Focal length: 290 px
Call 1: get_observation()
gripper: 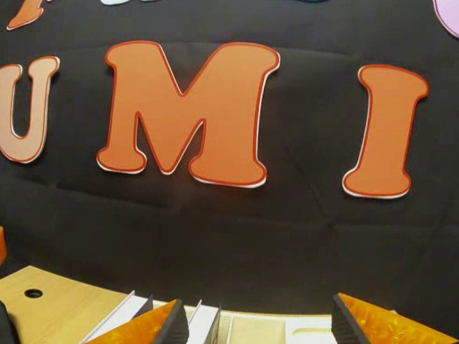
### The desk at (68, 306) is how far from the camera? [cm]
Approx. 55.5 cm

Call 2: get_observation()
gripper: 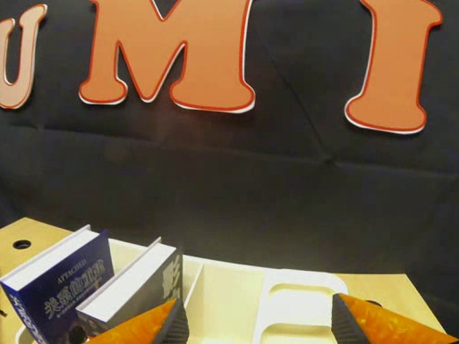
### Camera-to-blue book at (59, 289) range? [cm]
Approx. 23.5 cm

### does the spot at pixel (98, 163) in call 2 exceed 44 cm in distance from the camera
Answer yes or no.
Yes

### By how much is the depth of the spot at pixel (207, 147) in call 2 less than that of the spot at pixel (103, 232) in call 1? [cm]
11.2 cm

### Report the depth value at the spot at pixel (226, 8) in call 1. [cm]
Approx. 49.9 cm

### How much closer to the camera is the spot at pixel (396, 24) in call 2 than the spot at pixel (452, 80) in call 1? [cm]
9.8 cm

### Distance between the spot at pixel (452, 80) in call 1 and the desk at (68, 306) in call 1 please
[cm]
Approx. 108.5 cm

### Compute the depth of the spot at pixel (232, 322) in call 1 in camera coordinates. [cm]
Approx. 37.2 cm

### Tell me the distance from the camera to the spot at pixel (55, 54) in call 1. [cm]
Approx. 54.5 cm

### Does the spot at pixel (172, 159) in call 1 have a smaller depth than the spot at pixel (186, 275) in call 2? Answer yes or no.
No

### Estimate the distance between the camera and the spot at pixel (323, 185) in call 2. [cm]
Approx. 50.3 cm

